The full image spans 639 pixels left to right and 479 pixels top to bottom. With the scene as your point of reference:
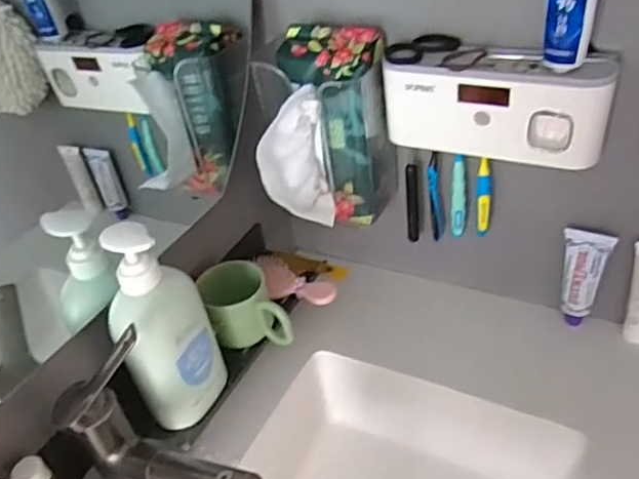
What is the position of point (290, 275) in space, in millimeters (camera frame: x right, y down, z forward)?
(-36, 45, 721)

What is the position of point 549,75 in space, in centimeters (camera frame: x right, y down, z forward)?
(21.0, -15.0, 52.2)

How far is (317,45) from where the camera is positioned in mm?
606

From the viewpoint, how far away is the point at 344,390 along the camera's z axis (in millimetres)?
732

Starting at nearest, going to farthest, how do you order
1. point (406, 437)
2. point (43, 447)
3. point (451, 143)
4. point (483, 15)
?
1. point (43, 447)
2. point (451, 143)
3. point (406, 437)
4. point (483, 15)

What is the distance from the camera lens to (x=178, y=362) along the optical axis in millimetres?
537

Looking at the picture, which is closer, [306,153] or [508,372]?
[306,153]

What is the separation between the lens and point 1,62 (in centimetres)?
88.0

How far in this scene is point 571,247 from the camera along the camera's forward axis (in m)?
0.648

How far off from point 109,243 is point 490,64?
38.2cm

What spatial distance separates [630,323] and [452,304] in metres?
0.216

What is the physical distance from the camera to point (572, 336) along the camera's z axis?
0.733 metres

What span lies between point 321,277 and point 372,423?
0.192 metres

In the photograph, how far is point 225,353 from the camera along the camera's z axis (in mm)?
644

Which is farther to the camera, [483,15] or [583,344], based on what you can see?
[483,15]

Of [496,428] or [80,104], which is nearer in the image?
[496,428]

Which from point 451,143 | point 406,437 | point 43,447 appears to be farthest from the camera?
point 406,437

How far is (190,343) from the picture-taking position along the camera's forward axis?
549 mm

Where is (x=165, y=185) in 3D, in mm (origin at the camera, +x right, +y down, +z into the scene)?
(-191, -68, 714)

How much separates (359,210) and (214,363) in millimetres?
242

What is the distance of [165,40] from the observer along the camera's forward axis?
0.691m

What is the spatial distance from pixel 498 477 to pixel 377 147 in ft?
1.282

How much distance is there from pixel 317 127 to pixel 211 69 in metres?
0.147
